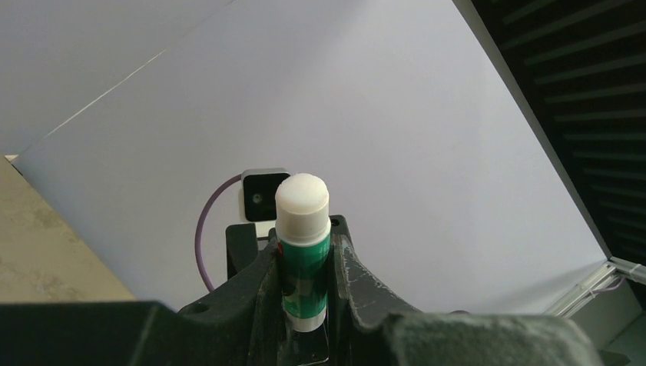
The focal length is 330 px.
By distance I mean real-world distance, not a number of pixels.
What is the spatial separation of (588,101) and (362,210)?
1989 mm

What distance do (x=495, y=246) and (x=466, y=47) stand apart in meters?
0.475

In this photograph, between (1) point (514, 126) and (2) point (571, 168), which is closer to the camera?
(1) point (514, 126)

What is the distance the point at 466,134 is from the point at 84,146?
832 mm

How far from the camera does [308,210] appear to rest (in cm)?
10.3

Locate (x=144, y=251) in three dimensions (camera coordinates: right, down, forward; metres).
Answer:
(-0.384, 0.148, 0.710)

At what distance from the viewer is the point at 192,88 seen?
698mm

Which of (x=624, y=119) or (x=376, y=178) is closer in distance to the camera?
(x=376, y=178)

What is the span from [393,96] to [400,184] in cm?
20.0

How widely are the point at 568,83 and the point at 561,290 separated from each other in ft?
5.577

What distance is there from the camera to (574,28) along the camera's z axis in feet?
5.698

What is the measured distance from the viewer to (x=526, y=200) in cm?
78.7

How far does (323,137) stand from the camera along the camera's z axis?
73.1 centimetres

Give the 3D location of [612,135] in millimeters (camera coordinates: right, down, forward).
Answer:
(1752, -286, 1940)

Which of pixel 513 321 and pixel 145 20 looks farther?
pixel 145 20

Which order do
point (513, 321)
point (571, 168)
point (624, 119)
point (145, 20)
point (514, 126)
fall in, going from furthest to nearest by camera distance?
point (571, 168) > point (624, 119) > point (514, 126) > point (145, 20) > point (513, 321)

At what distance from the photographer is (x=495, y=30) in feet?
7.337

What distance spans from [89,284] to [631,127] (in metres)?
2.514

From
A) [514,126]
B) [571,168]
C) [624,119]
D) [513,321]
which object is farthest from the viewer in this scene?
[571,168]

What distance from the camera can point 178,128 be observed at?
701 mm

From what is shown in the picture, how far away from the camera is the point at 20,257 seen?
20.10 inches

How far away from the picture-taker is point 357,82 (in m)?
0.727

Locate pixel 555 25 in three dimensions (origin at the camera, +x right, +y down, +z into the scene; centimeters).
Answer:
(130.8, -88.3, 181.4)
